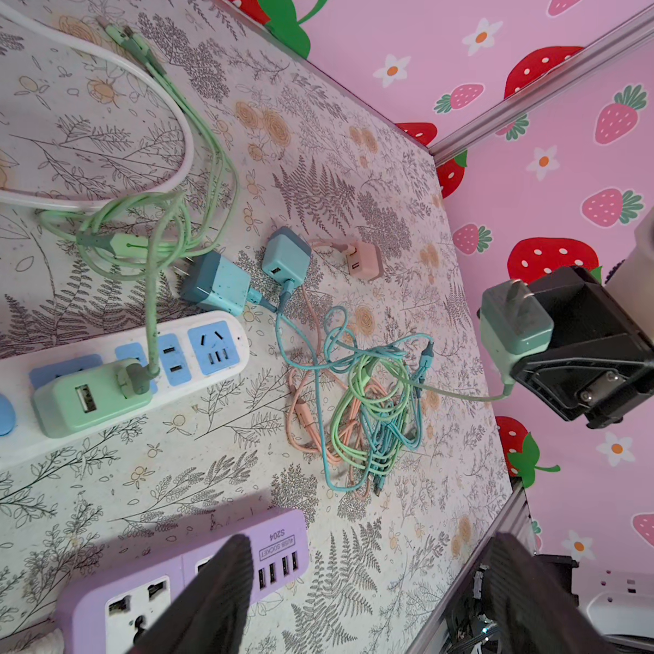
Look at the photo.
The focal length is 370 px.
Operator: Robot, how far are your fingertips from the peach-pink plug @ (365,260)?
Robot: Approx. 40.2 cm.
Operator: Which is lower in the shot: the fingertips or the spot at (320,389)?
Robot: The fingertips.
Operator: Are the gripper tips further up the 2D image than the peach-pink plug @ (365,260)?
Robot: No.
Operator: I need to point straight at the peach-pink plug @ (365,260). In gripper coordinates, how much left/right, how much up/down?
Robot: Left: 1.5 cm / down: 4.0 cm.
